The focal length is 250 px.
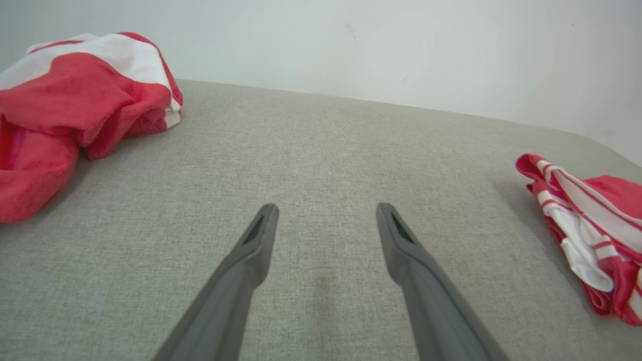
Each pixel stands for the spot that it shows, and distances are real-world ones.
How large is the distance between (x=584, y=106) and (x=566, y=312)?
91.0 centimetres

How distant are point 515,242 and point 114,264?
282 millimetres

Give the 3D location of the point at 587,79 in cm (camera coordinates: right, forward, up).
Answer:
(76.9, 65.8, 27.3)

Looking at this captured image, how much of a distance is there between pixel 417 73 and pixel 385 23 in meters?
0.149

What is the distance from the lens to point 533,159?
8.56 inches

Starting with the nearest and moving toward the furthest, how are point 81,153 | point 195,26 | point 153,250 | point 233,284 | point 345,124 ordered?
1. point 233,284
2. point 153,250
3. point 81,153
4. point 345,124
5. point 195,26

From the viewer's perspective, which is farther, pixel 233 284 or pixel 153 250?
pixel 153 250

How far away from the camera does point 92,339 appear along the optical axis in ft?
0.361

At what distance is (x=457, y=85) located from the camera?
25.32 inches

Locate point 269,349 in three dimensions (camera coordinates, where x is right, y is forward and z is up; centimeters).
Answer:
(-2.4, 11.8, -8.5)

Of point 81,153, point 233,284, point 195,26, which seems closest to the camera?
point 233,284

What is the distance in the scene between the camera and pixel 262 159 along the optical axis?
0.738ft

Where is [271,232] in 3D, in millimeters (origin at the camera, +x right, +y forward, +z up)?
(-17, 91, -21)

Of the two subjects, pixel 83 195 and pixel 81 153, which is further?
pixel 81 153

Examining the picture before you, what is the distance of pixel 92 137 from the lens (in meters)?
0.168

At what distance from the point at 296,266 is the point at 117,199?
0.443ft

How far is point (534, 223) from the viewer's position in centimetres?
21.5

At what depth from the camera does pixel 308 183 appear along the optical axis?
20.8 cm

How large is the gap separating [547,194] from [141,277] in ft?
0.987

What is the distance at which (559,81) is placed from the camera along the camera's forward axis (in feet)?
2.158

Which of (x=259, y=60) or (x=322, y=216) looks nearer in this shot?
(x=322, y=216)

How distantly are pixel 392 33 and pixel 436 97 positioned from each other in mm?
214

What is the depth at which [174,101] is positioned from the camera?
239 mm
